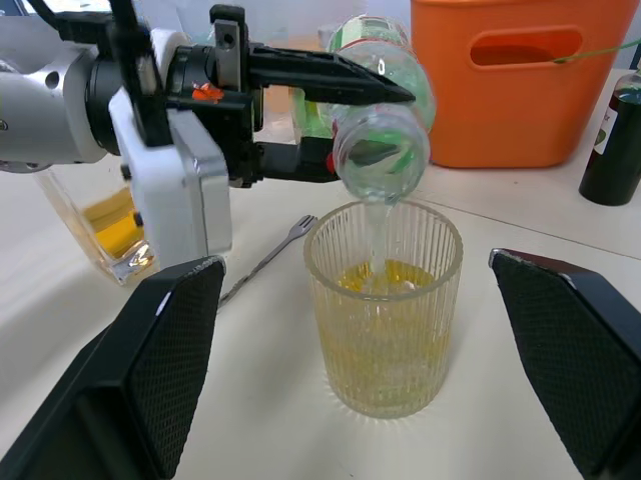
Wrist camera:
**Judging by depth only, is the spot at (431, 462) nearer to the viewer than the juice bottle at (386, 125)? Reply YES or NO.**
NO

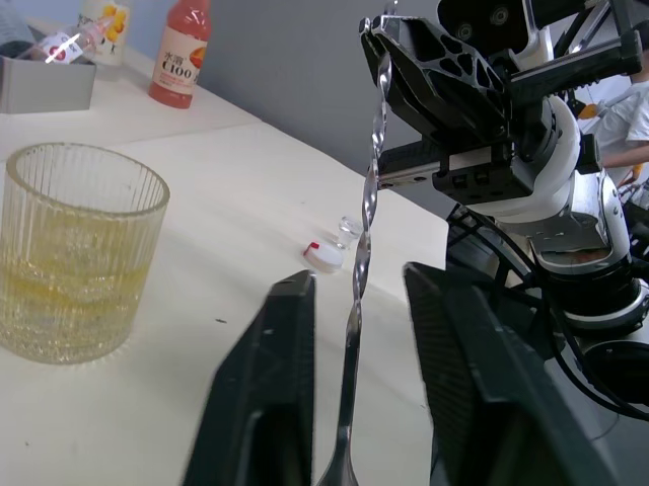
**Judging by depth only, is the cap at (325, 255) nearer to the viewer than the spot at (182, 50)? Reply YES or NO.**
YES

